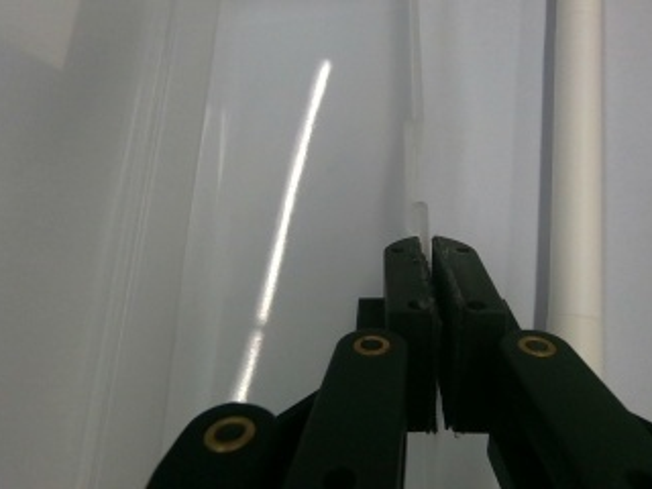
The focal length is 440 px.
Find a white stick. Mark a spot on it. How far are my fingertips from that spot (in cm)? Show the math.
Where the fingertips would meet: at (424, 274), depth: about 11.4 cm
White stick: at (577, 131), depth: about 13.0 cm
Forward = object depth - fingertip depth = 13.0 - 11.4 = 1.6 cm
Right of the fingertips: about 4.6 cm
Down from the fingertips: about -4.1 cm
Total distance = sqrt(forward^2 + right^2 + down^2) = sqrt(1.6^2 + 4.6^2 + (-4.1)^2) = 6.4 cm
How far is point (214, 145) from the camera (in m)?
0.14
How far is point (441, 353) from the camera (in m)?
0.08
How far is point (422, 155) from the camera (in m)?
0.13
